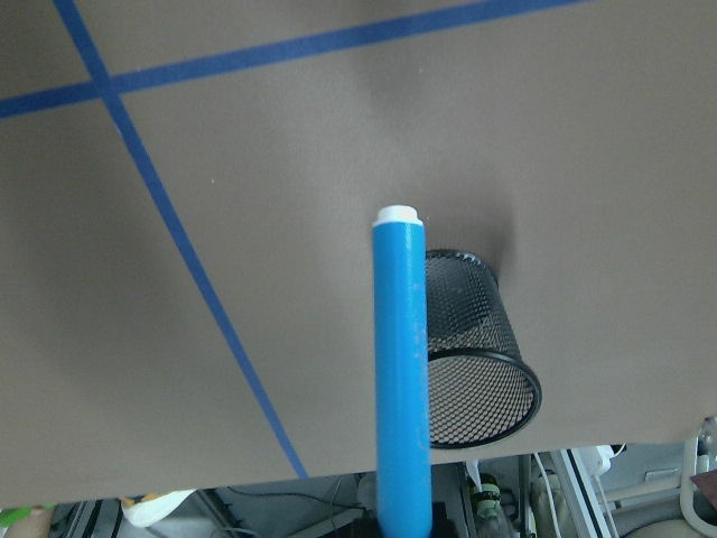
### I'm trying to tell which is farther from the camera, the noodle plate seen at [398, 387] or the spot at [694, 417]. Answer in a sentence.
I don't see the noodle plate anywhere in the frame.

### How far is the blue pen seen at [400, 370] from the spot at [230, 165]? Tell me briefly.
About 227 mm.

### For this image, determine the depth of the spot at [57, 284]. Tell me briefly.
Somewhere near 389 mm.

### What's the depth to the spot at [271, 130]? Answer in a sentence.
The spot at [271, 130] sits about 305 mm away.

